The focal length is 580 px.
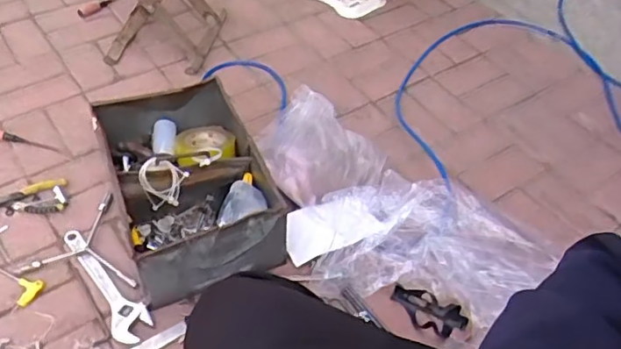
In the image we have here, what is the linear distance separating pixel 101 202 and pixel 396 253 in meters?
0.606

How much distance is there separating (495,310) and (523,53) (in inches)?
30.99

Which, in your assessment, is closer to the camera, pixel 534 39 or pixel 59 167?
pixel 59 167

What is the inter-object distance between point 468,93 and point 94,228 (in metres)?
0.938

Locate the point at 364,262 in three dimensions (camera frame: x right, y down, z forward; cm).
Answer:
(10.2, 16.6, 109.9)

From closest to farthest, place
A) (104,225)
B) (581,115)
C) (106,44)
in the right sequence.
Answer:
(104,225)
(581,115)
(106,44)

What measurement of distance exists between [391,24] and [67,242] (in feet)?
3.353

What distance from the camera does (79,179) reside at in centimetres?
123.0

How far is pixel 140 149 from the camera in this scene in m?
1.207

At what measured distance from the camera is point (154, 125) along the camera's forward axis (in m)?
1.251

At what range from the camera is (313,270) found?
3.600 feet

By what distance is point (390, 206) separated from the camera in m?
1.141

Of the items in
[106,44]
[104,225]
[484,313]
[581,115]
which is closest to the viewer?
[484,313]

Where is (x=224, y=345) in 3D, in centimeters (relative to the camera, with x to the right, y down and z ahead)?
(-7.3, 14.6, 50.1)

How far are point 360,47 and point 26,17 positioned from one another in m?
0.909

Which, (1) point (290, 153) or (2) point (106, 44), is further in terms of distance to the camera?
(2) point (106, 44)

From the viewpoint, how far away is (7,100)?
138.0 centimetres

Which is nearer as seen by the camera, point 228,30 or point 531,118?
point 531,118

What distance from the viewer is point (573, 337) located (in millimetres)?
335

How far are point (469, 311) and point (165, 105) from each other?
0.731m

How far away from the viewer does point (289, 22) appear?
5.379 feet

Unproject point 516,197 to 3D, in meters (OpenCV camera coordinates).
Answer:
(0.429, 0.049, 1.219)

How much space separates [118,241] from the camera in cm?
114.8
